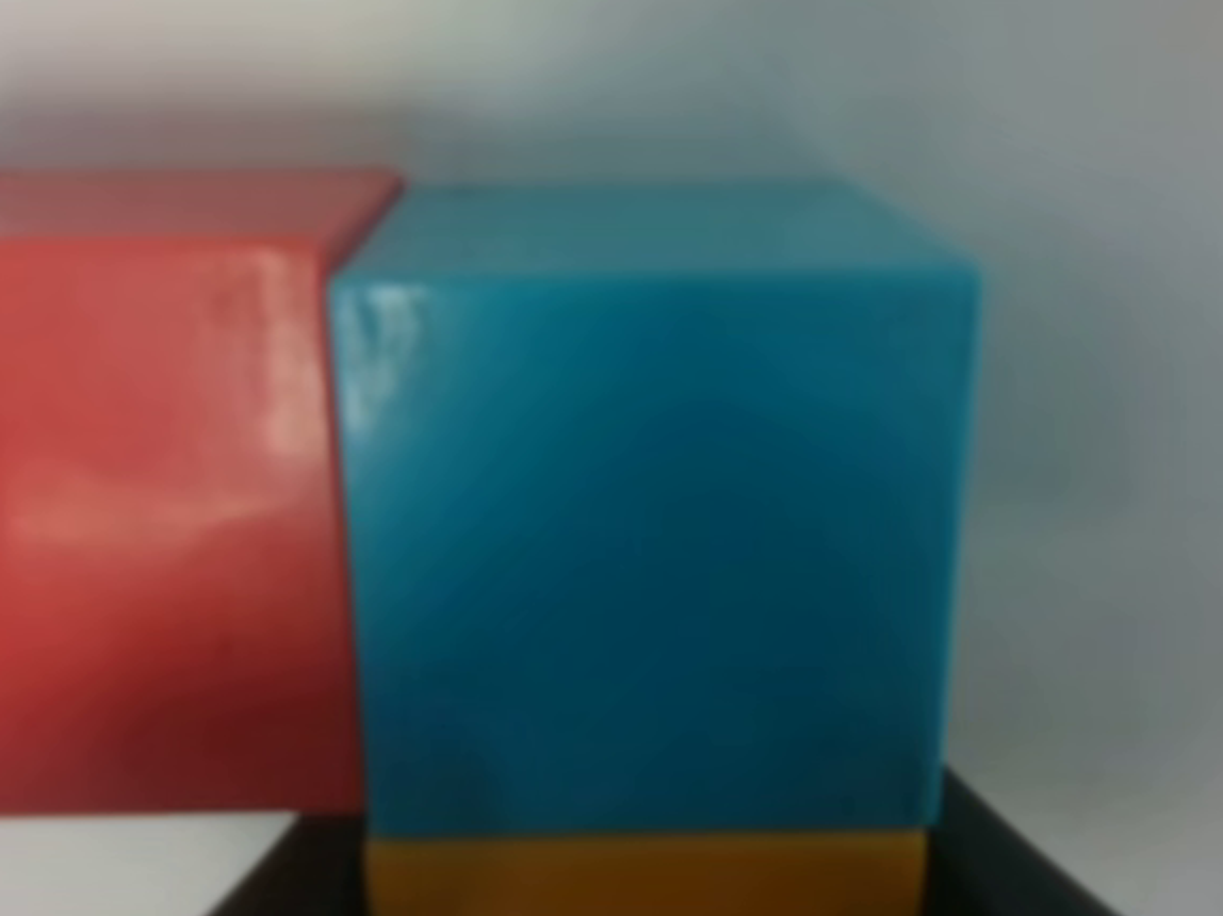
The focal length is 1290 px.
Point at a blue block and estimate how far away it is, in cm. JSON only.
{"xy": [657, 505], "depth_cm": 8.3}
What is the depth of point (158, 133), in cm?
11.7
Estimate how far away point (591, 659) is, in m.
0.086
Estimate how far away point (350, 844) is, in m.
0.098
